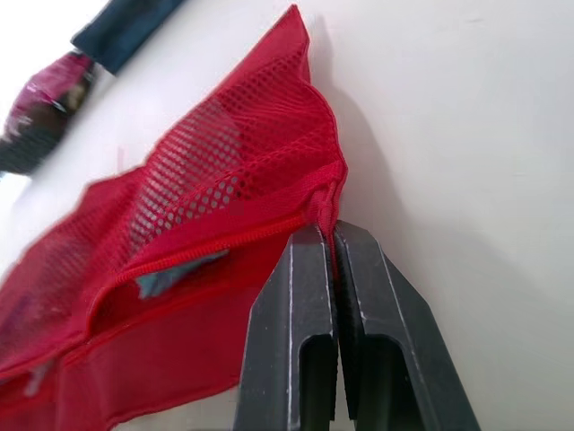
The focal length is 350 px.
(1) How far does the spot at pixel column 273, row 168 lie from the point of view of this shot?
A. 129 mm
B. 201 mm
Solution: A.
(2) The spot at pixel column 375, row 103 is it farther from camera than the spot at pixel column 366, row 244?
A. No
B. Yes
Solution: B.
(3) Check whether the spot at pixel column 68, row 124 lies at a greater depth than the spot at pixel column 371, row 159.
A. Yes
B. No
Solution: A.
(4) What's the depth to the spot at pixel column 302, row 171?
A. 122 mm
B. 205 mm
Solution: A.
